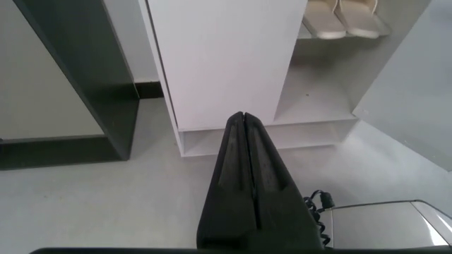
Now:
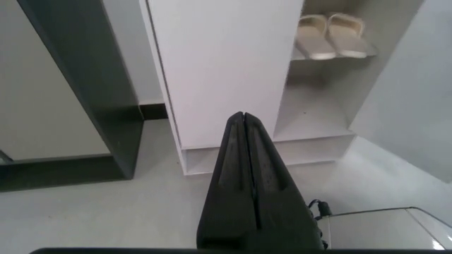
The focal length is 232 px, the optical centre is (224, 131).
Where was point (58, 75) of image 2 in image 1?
[42, 49]
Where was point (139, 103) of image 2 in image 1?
[134, 81]
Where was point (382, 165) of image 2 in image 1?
[383, 150]
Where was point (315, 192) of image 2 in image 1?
[313, 177]
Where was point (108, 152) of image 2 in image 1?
[102, 133]
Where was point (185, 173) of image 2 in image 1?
[182, 155]
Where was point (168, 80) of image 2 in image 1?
[163, 58]
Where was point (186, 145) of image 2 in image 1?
[183, 127]
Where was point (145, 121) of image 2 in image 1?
[141, 100]
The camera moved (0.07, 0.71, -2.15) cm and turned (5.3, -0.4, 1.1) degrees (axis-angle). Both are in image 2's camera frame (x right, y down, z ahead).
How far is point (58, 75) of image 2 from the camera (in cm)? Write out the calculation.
In image 1: (42, 49)
Lens distortion: small
With the camera's turn undone = (42, 49) rotated by (-5.3, 0.4, -1.1) degrees = (48, 76)
Parallax in x = 48 - 58 = -10 px
Pixels from centre = 48 - 224 = -176 px
Depth = (focal length * move right - pixels from centre * move ahead) / parallax = (232 * 0.07 - (-176) * (-2.15)) / (-10) = (16.24 - 378.4) / (-10) = -362.16 / (-10) = 36.2 cm
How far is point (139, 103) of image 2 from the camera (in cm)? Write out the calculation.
In image 1: (134, 81)
Lens distortion: small
With the camera's turn undone = (134, 81) rotated by (-5.3, 0.4, -1.1) degrees = (136, 105)
Parallax in x = 136 - 139 = -3 px, too small to triangulate
Estimated depth ~ 70.5 cm
